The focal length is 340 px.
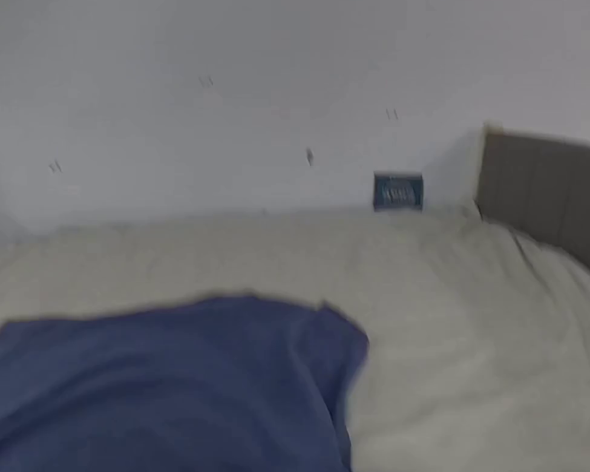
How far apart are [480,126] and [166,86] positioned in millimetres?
1097

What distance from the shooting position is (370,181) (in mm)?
1190

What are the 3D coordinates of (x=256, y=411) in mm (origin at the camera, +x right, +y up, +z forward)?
(-41, -171, 309)

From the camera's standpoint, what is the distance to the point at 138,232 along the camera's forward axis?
98.0 cm

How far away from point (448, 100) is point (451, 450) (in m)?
1.16

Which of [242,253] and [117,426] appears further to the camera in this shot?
[242,253]

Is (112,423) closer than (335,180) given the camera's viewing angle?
Yes

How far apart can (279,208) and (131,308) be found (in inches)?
29.60

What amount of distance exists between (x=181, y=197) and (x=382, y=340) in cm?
98.4

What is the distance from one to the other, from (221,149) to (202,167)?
91mm

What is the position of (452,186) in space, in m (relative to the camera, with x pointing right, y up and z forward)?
(0.569, 0.203, 1.183)

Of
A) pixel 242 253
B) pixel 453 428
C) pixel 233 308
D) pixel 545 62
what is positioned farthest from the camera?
pixel 545 62

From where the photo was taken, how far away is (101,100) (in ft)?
3.60

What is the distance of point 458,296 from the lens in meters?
0.51

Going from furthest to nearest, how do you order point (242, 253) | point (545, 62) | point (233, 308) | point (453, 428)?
point (545, 62)
point (242, 253)
point (233, 308)
point (453, 428)

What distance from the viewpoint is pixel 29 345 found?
42.9 centimetres

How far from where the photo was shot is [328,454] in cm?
25.2

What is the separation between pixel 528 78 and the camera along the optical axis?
41.22 inches

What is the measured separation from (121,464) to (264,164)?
1.03 m

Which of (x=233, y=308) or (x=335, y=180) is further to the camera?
(x=335, y=180)

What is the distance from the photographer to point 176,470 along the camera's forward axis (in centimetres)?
24.7

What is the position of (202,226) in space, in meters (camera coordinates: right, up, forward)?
(-0.262, 0.033, 0.967)

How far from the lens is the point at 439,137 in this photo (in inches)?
44.73
